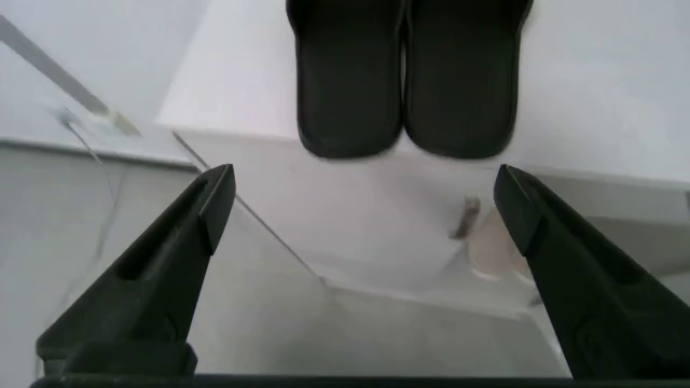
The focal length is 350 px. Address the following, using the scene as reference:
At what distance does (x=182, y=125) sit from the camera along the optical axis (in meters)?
0.261

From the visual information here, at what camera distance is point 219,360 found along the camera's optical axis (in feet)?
3.242

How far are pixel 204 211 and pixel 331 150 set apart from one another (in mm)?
143

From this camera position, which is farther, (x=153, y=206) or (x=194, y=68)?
(x=153, y=206)

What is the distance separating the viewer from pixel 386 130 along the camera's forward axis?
22.8 cm

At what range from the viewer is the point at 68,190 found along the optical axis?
1211 millimetres

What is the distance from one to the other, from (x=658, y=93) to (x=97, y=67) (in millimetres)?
911

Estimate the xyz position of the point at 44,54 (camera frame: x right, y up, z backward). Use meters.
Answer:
(-0.625, 0.292, -0.733)

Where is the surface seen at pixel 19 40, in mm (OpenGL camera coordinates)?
(-641, 304, -694)

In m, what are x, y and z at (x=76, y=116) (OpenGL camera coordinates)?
(-0.740, 0.212, -0.968)

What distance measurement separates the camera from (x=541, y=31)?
274 millimetres

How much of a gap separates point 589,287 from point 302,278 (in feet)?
3.289

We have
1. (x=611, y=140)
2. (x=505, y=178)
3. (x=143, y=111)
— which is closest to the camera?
(x=505, y=178)

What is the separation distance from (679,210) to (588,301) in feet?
0.855

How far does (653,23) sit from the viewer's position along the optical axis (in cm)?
26.8

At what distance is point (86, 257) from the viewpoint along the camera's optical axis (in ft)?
3.699

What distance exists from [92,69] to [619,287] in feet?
3.102

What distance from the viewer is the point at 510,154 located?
9.15 inches

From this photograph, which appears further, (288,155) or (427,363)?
(427,363)

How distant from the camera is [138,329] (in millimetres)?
66

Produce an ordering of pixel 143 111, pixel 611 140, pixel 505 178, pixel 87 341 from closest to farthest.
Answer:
pixel 87 341 → pixel 505 178 → pixel 611 140 → pixel 143 111

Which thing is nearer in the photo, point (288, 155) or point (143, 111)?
point (288, 155)

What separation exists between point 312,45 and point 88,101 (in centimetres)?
85.4
